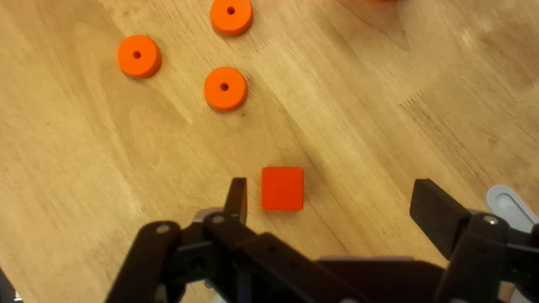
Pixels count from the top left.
What's the depth of the orange block @ <281, 178> in this frame?
(a) 23.8cm
(b) 35.1cm
a
How much is the width of the orange block @ <281, 178>?
(a) 1.5cm
(b) 3.1cm
b
